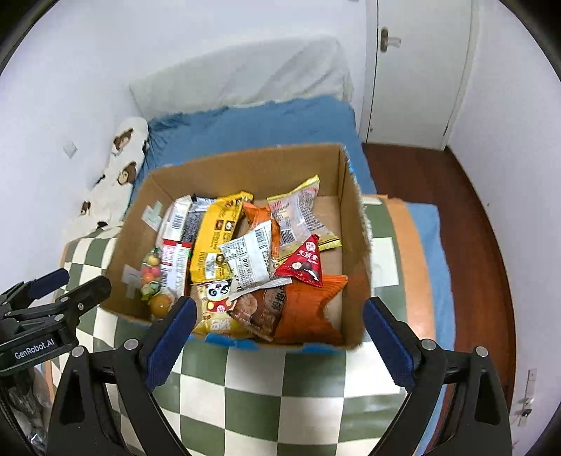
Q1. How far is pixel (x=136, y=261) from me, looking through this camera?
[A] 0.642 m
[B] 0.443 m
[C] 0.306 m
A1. C

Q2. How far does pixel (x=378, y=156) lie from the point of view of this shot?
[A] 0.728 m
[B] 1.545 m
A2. B

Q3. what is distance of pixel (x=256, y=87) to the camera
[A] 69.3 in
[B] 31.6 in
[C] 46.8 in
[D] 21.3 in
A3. C

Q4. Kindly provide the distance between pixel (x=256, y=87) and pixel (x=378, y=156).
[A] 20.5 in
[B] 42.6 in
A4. B

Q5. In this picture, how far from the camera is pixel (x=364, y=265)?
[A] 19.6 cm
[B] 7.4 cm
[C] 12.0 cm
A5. A

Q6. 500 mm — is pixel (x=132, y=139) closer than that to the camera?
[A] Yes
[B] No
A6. B

